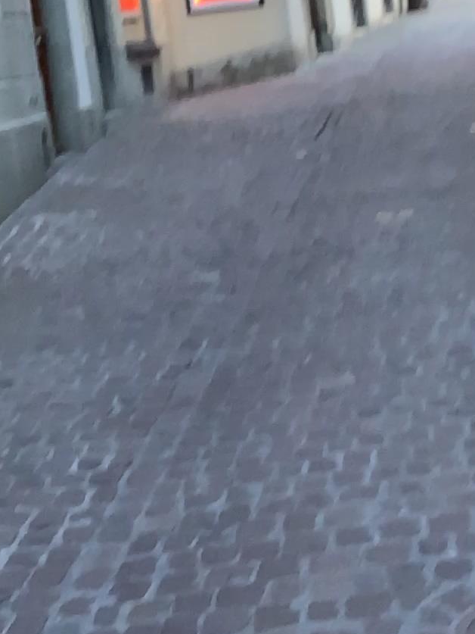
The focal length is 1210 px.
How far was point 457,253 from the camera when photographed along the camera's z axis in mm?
4694

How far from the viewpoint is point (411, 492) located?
2890 mm

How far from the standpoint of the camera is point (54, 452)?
356 centimetres

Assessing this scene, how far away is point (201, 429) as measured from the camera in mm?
3535

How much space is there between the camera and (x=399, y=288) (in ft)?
14.6

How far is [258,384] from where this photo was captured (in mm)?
3791
